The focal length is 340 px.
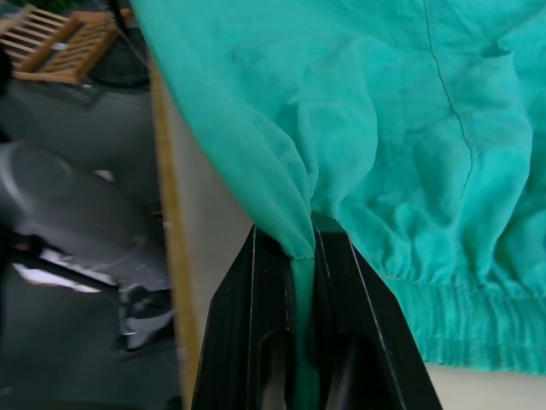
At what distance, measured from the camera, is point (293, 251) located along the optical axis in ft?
0.23

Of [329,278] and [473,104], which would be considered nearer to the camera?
[329,278]

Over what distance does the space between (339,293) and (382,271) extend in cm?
4.4

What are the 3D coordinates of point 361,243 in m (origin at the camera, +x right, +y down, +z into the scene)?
(0.027, 0.012, 0.102)

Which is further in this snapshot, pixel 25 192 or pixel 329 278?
pixel 25 192

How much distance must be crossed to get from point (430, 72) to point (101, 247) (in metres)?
0.37

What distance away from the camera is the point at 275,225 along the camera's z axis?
0.07 meters

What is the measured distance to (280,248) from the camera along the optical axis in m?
0.07

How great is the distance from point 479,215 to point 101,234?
0.37m

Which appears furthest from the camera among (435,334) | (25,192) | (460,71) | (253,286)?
(25,192)

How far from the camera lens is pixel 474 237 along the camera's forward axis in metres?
0.11

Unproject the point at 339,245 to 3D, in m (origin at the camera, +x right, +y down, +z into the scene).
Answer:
(0.014, 0.009, 0.069)

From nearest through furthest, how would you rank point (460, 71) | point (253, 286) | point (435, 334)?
point (253, 286) → point (435, 334) → point (460, 71)

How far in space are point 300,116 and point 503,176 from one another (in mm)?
75

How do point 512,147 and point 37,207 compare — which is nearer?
point 512,147

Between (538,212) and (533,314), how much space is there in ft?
0.12

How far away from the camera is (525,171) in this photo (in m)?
0.12

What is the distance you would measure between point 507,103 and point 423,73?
3.5 cm

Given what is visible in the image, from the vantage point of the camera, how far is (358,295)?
0.06 meters

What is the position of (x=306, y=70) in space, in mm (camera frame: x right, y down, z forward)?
(13, -51, 129)

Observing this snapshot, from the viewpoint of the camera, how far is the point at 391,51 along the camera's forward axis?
15.0 centimetres

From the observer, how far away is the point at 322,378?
62 millimetres

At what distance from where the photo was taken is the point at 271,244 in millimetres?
70
